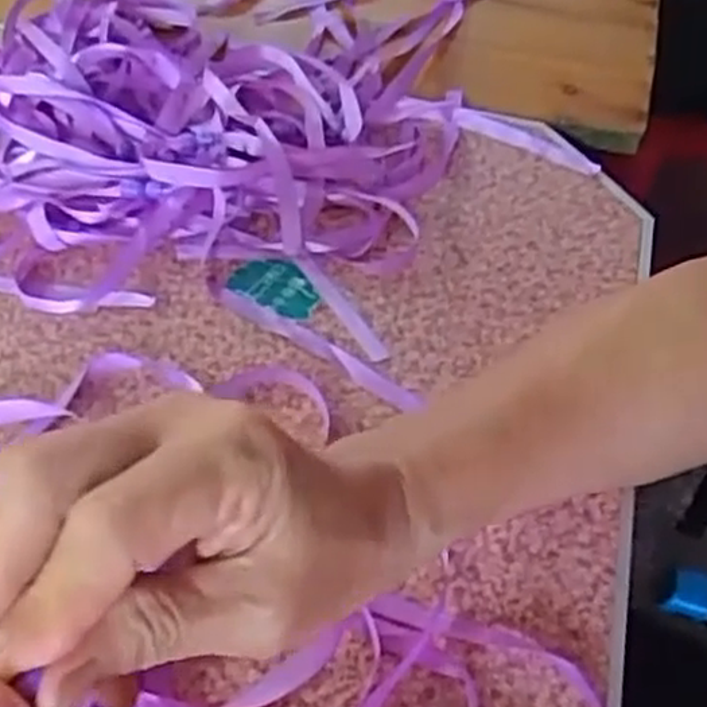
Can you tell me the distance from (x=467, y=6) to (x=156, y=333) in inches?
13.14

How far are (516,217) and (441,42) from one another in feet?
0.547

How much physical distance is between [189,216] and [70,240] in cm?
6.1

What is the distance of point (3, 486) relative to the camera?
0.746ft

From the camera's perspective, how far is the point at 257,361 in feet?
1.419

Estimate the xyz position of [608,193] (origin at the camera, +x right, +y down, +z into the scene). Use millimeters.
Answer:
(140, -88, 508)

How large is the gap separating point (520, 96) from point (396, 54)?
0.271ft

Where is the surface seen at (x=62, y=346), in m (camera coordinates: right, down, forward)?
(-0.134, -0.004, 0.433)

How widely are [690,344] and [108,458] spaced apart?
22.9 cm

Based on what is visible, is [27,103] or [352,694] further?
[27,103]

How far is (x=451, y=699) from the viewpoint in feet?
1.120

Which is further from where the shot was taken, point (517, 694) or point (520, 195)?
point (520, 195)

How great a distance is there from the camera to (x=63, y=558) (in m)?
0.220

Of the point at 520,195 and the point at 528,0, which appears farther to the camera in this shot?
the point at 528,0

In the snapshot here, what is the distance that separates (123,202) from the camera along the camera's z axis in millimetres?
462

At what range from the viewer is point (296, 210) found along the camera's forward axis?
0.477 metres

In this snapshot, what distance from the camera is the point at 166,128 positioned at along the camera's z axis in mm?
508

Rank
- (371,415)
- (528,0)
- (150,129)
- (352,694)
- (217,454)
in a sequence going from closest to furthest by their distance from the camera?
(217,454) → (352,694) → (371,415) → (150,129) → (528,0)

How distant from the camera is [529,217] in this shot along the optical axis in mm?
496

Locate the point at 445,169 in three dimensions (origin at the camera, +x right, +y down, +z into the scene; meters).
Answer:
(0.051, -0.103, 0.515)

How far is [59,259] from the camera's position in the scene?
1.524 feet

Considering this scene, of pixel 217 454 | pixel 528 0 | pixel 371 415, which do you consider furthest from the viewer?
pixel 528 0

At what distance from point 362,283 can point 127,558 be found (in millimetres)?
261
